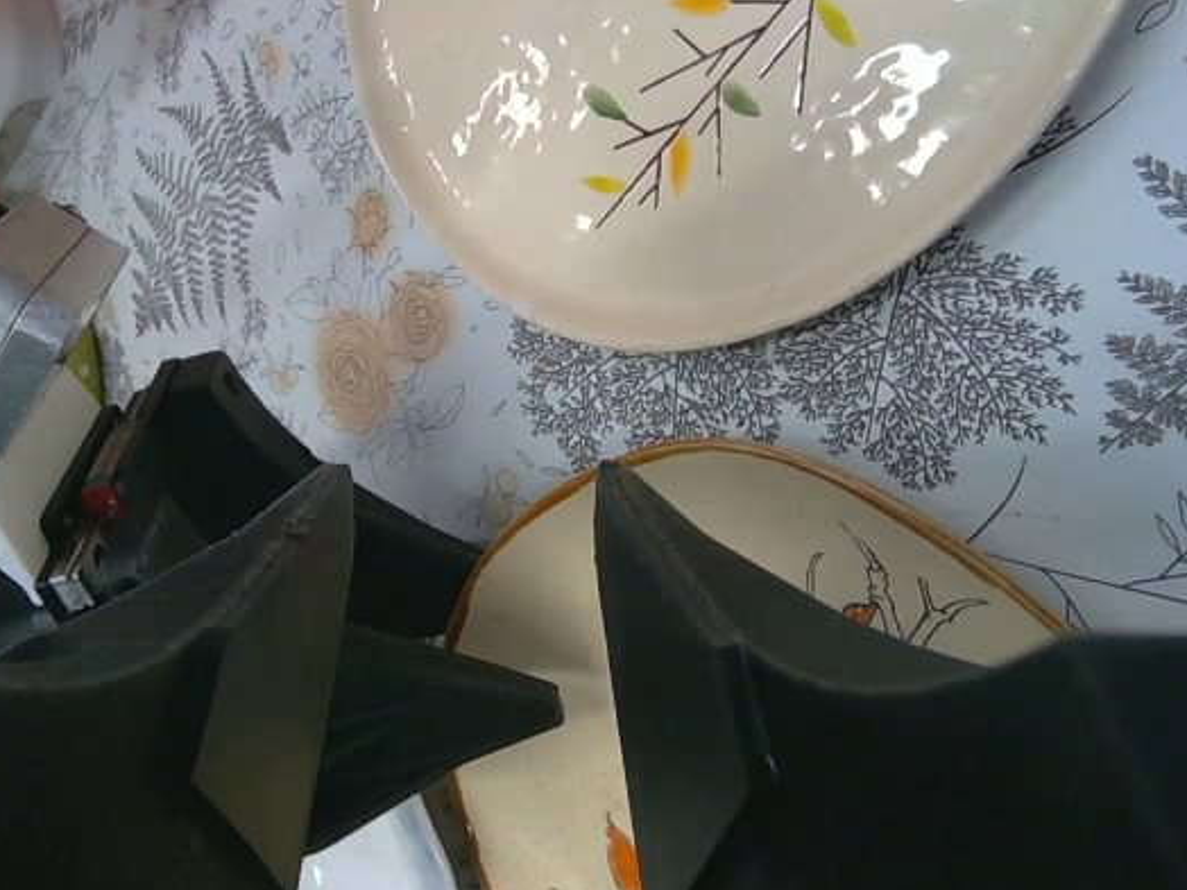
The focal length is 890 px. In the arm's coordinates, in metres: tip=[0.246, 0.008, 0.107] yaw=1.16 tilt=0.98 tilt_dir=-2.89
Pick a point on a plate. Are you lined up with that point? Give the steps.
Plate: at (694, 66)
Where the gripper would land if lowered straight down: (743, 398)
Offset right in the image ≈ -0.011 m
Offset up in the image ≈ 0.078 m
Image right, in the arm's axes = (cos(yaw), sin(yaw)) = (cos(1.16), sin(1.16)) = (0.399, 0.917)
Image up, in the arm's axes = (-sin(yaw), cos(yaw)) = (-0.917, 0.399)
Move = offset right × image right + offset up × image up = -0.011 × (0.399, 0.917) + 0.078 × (-0.917, 0.399) = (-0.076, 0.021) m
Target = tip + move = (0.246, 0.008) + (-0.076, 0.021) = (0.170, 0.029) m
Distance to move = √((-0.076)² + 0.021²) = 0.079 m
Lined up (within 0.02 m)? 0.079 ≥ 0.02, so no
